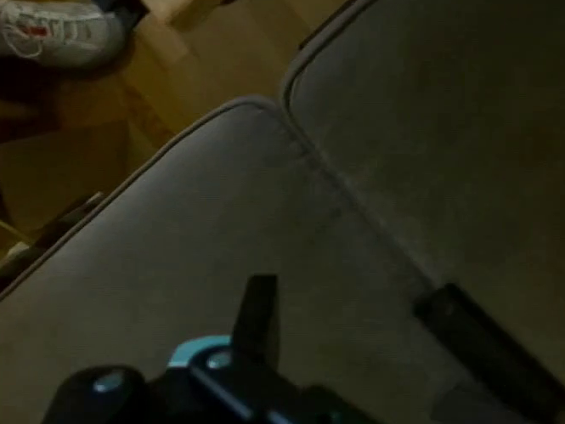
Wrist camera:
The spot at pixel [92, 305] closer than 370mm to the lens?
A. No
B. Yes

A

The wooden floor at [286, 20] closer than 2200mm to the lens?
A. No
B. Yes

B

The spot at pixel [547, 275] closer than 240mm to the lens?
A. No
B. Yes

A

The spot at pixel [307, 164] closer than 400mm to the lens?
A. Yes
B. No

B

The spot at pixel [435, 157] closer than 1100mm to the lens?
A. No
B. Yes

B

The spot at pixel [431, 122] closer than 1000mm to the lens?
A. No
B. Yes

B

